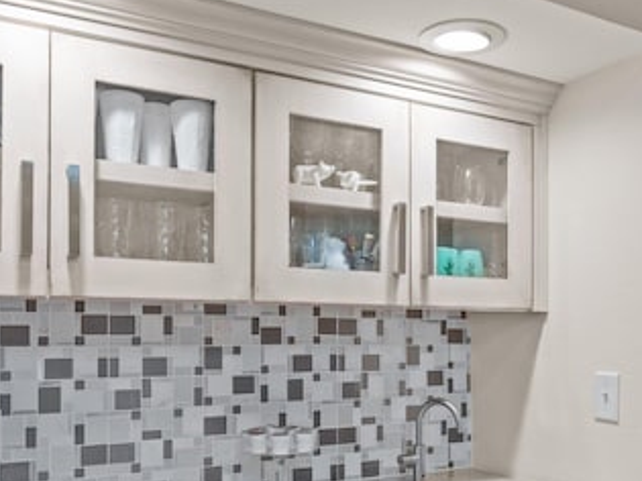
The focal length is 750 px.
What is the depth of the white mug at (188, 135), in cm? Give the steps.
Edge pixels: (191, 99), (191, 171)
Real size ~ 15.7 cm
Size in pixels = 171 - 99 = 72 px
Depth = focal length * real size / size in pixels = 750 * 15.7 / 72 = 163.5 cm
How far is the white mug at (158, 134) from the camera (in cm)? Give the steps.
Edge pixels: (157, 101), (156, 167)
Real size ~ 14.0 cm
Size in pixels = sqrt((157 - 156)**2 + (167 - 101)**2) = 66 px
Depth = focal length * real size / size in pixels = 750 * 14.0 / 66 = 159.1 cm
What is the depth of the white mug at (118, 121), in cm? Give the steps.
Edge pixels: (120, 88), (120, 163)
Real size ~ 15.4 cm
Size in pixels = 163 - 88 = 75 px
Depth = focal length * real size / size in pixels = 750 * 15.4 / 75 = 154.0 cm
